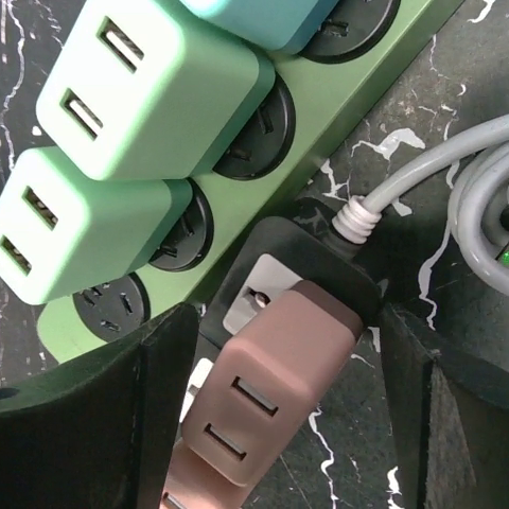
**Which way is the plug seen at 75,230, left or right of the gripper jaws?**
Looks like left.

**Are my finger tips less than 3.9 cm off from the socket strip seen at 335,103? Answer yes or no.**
no

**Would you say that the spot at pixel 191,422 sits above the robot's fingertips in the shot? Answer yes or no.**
No.

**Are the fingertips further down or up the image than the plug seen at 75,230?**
In the image, the fingertips appear further down.

